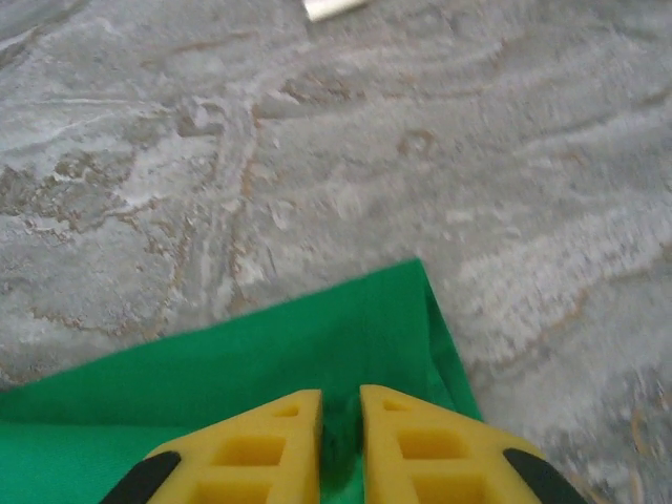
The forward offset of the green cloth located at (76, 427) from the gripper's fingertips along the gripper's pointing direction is 5.4 cm.
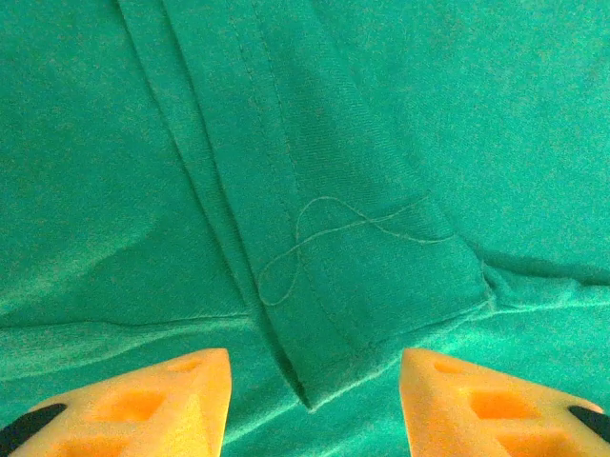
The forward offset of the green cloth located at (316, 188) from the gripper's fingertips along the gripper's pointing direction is 3.7 cm.
